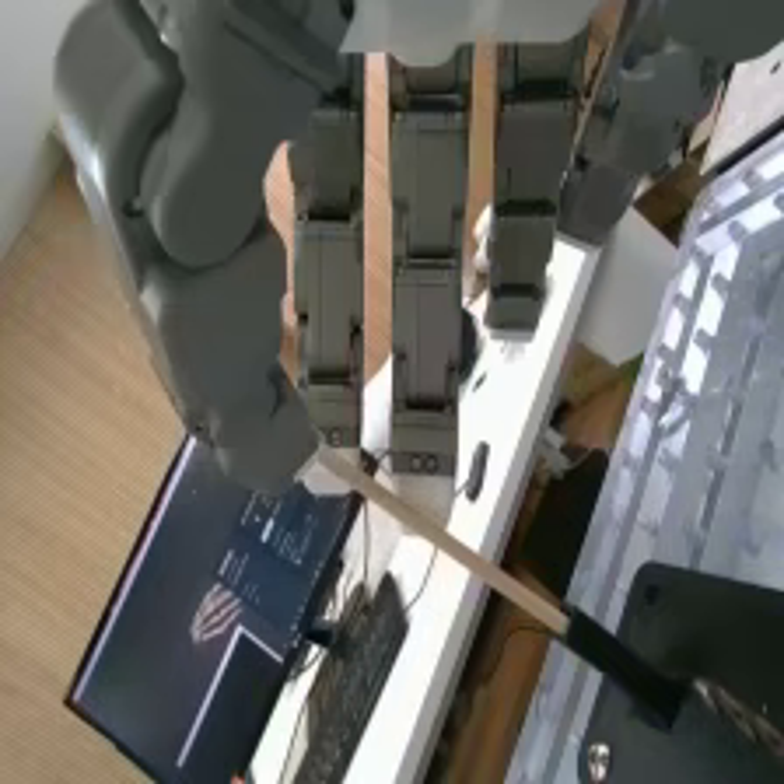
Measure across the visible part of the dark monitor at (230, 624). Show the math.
True size ≈ 32.4 cm
Opposite edges: (125, 576), (297, 656)
Size in pixels = √((297 - 125)² + (656 - 576)²) = 190 px
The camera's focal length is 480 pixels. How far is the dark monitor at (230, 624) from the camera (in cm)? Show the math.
Distance from the camera = focal length · true size / size in pixels = 480 · 32.4 / 190 = 81.9 cm
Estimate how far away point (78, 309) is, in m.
2.460
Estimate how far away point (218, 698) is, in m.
0.828
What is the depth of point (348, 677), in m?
0.737
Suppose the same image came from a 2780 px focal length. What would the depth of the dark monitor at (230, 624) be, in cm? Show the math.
Distance from the camera = focal length · true size / size in pixels = 2780 · 32.4 / 190 = 474.1 cm
